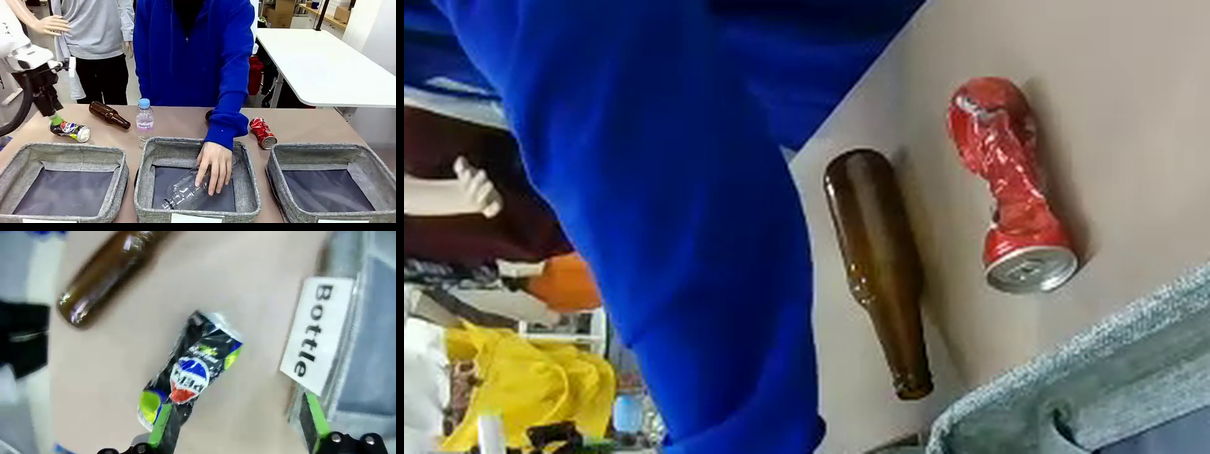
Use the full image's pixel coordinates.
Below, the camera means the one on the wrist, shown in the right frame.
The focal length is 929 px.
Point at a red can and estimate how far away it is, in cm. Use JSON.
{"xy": [1011, 190], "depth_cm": 50.3}
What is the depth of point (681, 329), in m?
0.541
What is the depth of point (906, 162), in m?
0.683
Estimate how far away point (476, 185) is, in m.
1.301
